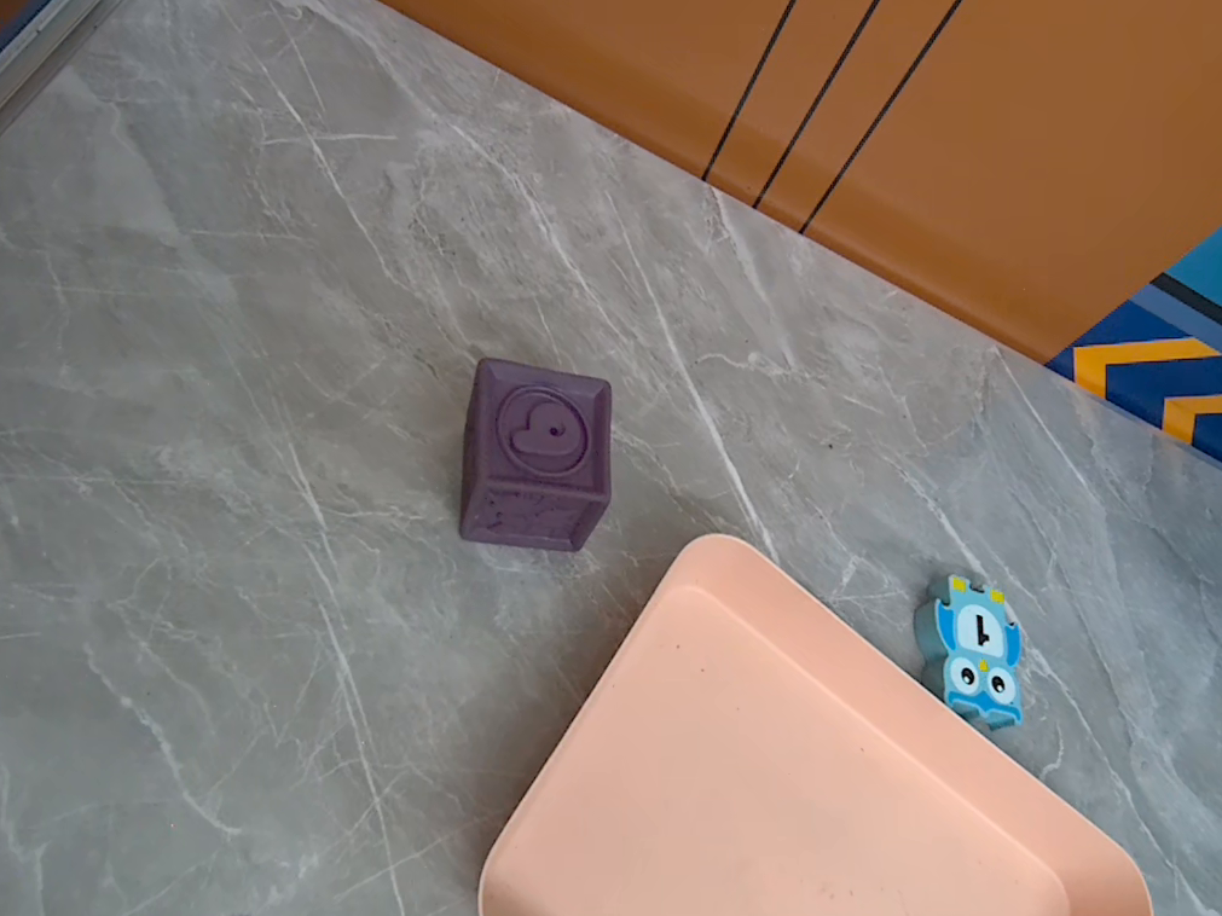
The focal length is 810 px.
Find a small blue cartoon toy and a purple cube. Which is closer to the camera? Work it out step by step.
Small blue cartoon toy: pixel (969, 633), depth: about 41.7 cm
Purple cube: pixel (534, 492), depth: about 32.2 cm
Depths: 32.2 < 41.7
Closer to the camera: purple cube
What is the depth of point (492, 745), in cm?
32.7
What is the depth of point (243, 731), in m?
0.30
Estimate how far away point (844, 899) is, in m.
0.36
